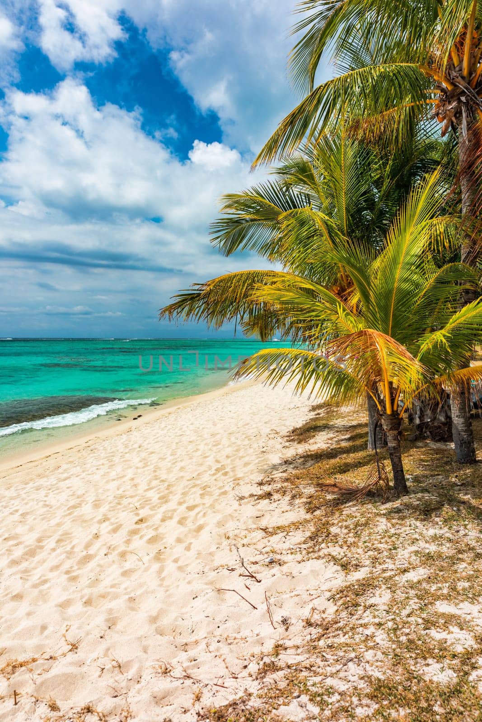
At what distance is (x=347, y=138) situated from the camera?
528cm

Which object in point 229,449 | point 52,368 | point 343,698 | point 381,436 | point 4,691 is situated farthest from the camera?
point 52,368

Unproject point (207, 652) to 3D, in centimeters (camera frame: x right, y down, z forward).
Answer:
(-22, 190, 230)

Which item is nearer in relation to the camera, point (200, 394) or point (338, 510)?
point (338, 510)

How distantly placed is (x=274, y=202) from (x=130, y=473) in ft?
18.2

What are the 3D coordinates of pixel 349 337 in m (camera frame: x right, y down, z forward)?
(0.86, -0.18, 2.81)

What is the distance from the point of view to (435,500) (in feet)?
12.1

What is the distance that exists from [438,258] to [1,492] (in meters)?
8.10

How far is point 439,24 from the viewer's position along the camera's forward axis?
4.23m

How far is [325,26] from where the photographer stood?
488 centimetres

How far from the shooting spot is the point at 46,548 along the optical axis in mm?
4070

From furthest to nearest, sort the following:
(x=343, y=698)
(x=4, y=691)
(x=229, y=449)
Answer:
(x=229, y=449) > (x=4, y=691) > (x=343, y=698)

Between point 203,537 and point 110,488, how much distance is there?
2473 millimetres

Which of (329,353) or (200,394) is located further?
(200,394)

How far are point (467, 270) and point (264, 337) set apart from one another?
12.8 feet

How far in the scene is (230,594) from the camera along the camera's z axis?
9.48ft

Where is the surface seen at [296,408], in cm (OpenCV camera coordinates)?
(180, 154, 1153)

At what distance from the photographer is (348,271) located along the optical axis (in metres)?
3.25

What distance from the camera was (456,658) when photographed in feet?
5.98

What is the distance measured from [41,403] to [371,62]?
17.7 meters

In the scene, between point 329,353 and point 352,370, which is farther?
point 352,370

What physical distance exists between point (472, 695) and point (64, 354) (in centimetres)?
6388

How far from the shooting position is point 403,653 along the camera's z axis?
6.27 ft
